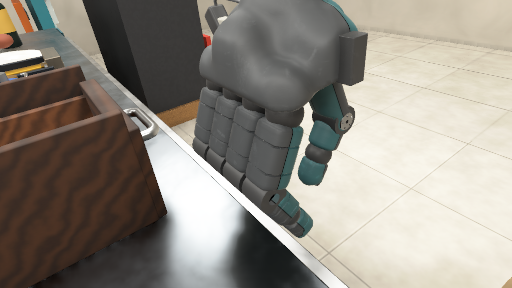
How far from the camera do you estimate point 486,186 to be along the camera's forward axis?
1516 mm

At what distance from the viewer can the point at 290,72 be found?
7.50 inches

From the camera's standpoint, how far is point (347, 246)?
129.1 cm

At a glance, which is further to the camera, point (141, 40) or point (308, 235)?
point (141, 40)

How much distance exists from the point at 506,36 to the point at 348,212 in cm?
294.8

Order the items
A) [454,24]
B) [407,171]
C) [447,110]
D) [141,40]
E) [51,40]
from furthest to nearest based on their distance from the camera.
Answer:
[454,24] > [447,110] > [141,40] > [407,171] > [51,40]

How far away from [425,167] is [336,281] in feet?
5.287

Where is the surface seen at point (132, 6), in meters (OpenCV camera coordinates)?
(-0.756, -0.842, 1.880)

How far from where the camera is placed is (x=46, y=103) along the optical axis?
38.9 cm

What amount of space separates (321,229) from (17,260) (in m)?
1.259

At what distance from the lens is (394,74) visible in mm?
2828

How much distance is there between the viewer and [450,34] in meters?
3.444

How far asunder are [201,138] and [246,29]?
113 millimetres

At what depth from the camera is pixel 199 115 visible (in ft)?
0.918

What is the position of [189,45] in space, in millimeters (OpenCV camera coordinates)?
(-475, -703, 2192)

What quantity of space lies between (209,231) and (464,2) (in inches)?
157.30

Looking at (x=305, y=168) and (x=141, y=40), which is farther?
(x=141, y=40)

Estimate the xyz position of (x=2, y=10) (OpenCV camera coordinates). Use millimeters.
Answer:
(-906, -477, 1097)

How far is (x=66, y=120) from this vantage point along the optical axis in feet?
1.294

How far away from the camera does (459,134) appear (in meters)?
1.917

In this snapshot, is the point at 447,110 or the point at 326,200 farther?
the point at 447,110

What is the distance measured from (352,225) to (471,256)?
1.487 feet

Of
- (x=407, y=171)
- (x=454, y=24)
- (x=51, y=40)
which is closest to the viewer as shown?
(x=51, y=40)
